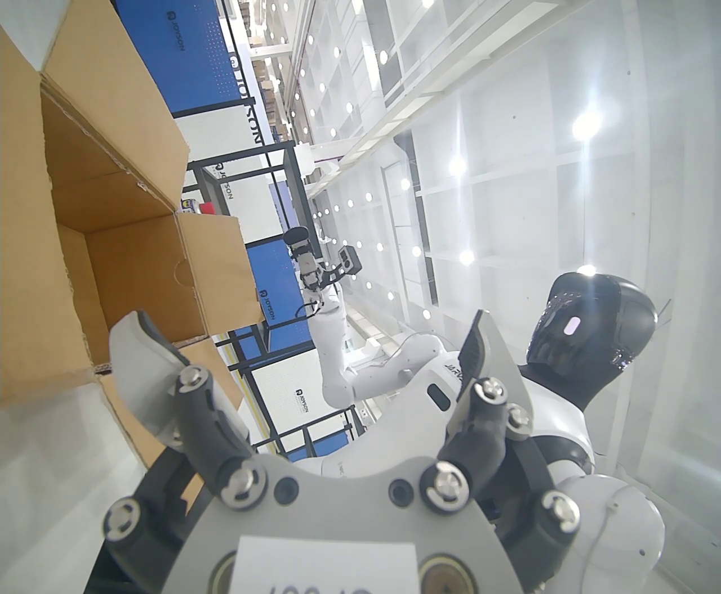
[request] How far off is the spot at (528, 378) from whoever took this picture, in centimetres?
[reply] Around 51.0 cm
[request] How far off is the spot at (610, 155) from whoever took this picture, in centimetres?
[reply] Around 223.8 cm
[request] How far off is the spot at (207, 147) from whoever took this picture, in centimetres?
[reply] Around 254.8 cm
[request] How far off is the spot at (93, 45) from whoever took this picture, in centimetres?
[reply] Around 20.9 cm
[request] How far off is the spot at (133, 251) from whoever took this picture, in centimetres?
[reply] Around 44.4 cm
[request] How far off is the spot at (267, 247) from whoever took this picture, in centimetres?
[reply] Around 299.9 cm
